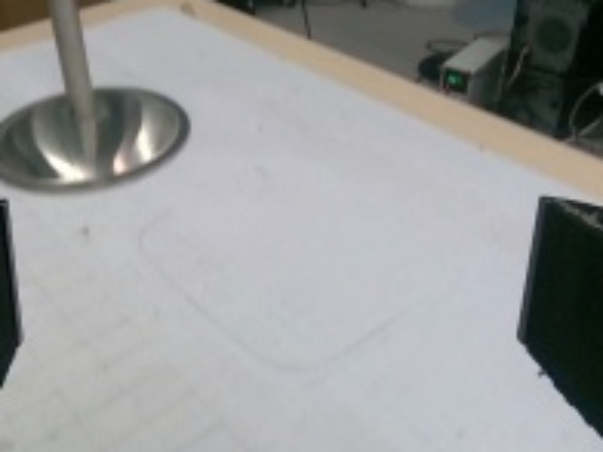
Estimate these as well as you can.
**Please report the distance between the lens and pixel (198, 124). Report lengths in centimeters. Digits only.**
48.0

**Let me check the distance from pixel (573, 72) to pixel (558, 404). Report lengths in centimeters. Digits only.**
148.7

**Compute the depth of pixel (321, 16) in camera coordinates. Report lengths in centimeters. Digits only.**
246.2

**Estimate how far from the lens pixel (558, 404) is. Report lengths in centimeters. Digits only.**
29.5

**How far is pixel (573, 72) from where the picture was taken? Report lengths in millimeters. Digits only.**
1627

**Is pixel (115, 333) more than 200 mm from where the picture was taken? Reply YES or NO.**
YES

